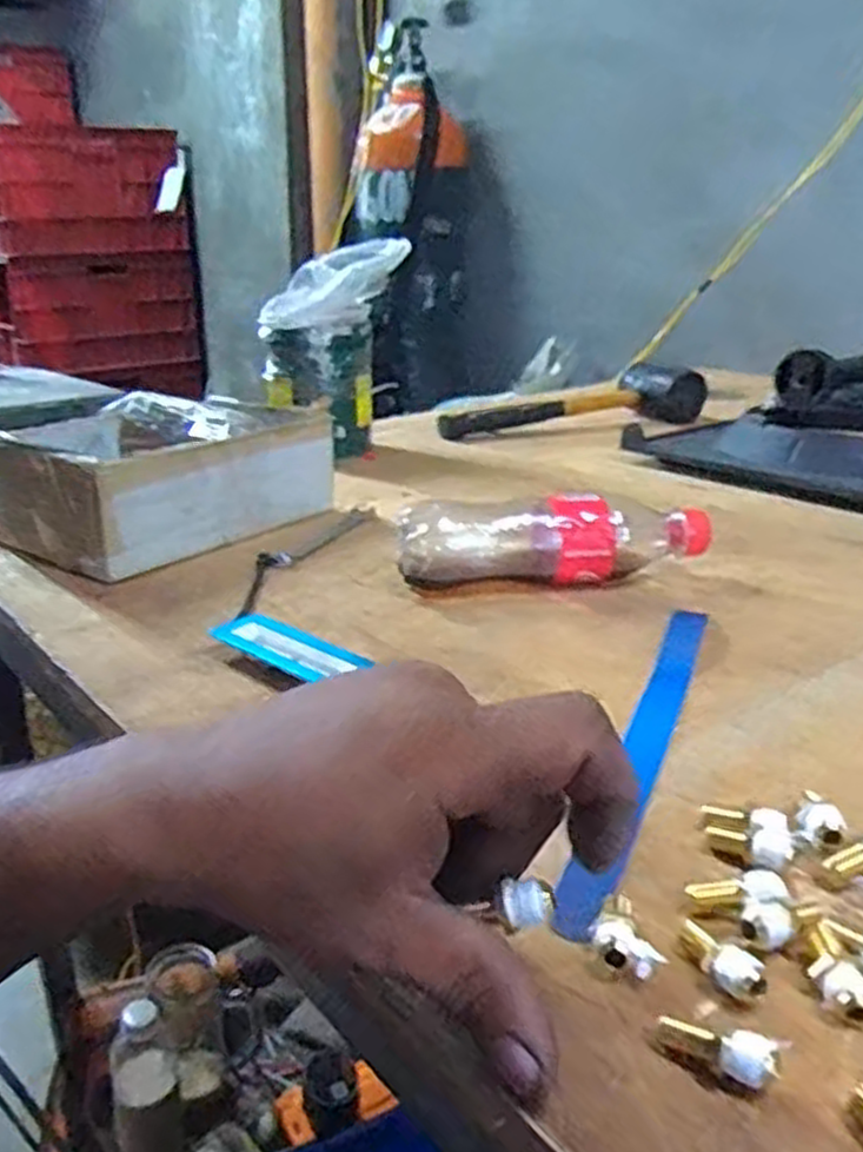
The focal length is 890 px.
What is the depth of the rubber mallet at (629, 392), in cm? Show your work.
Endpoints: (442, 414), (708, 397)
True span ≈ 30.1 cm
Apparent span = √((708 − 442)² + (414 − 397)²) = 267 px
Distance = focal length × true span / apparent span = 890 × 30.1 / 267 = 100.3 cm
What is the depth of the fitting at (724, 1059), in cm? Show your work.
Endpoints: (653, 1045), (779, 1067)
True span ≈ 3.3 cm
Apparent span = √((779 − 653)² + (1067 − 1045)²) = 128 px
Distance = focal length × true span / apparent span = 890 × 3.3 / 128 = 22.9 cm
